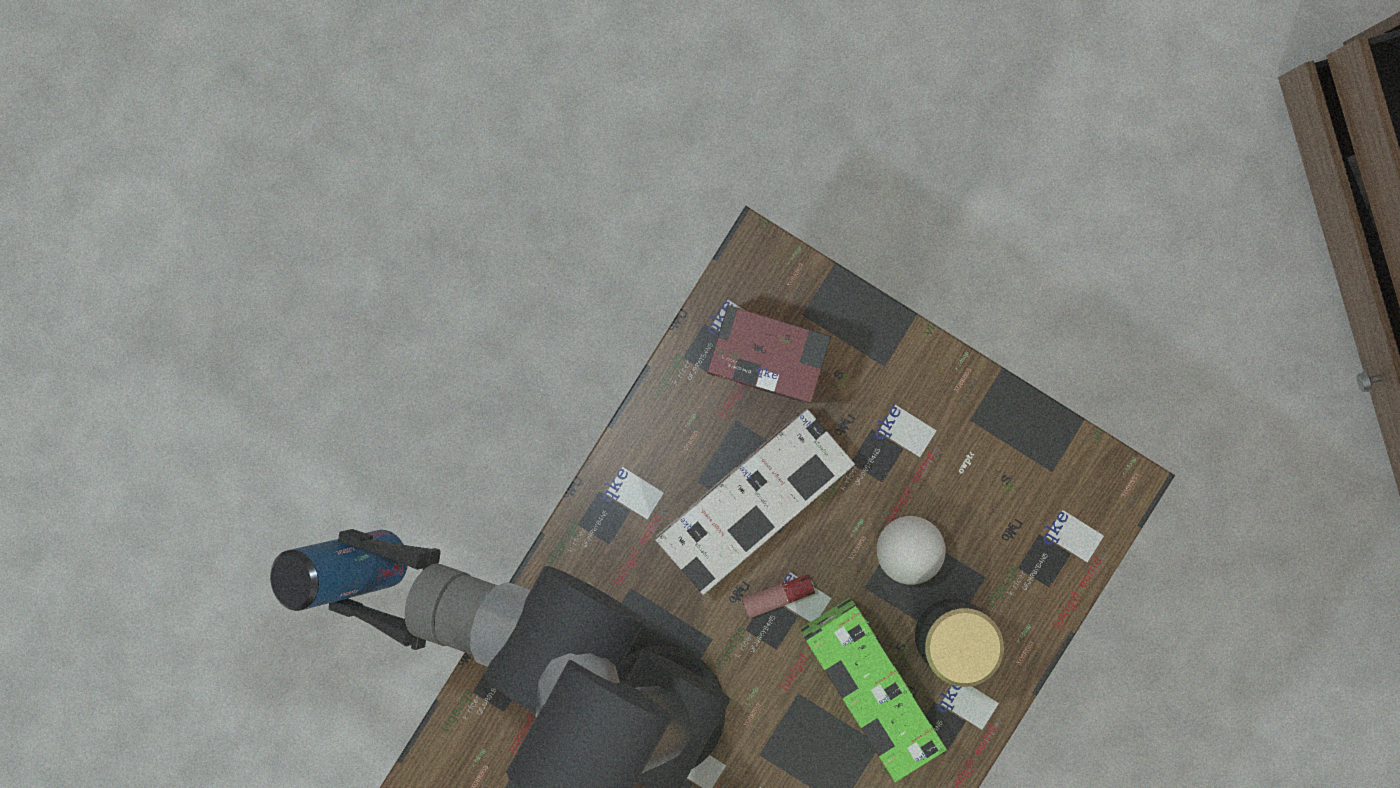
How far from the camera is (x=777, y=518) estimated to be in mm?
2109

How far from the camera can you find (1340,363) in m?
2.997

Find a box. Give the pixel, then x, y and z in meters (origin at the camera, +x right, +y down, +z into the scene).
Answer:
(872,689), at (0.164, 0.281, 2.092)

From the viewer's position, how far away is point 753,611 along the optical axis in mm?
2161

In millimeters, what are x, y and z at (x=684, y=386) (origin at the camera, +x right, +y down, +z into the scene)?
(-15, -7, 2180)

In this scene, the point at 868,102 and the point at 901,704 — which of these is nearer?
the point at 901,704

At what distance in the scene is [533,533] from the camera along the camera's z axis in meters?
2.997

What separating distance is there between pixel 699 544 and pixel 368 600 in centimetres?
100.5

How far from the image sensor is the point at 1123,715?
2.997m

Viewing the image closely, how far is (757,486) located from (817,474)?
5.9cm

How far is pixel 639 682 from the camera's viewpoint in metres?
2.056

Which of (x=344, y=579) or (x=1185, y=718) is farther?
(x=1185, y=718)

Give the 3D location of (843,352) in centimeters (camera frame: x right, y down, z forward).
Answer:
(14.2, -4.1, 218.0)

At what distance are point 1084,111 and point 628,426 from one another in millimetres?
1092

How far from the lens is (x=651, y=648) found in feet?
7.079

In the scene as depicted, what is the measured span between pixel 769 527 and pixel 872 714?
202 mm

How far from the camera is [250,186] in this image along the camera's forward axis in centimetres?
299.6

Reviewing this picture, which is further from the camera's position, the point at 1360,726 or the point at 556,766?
the point at 1360,726
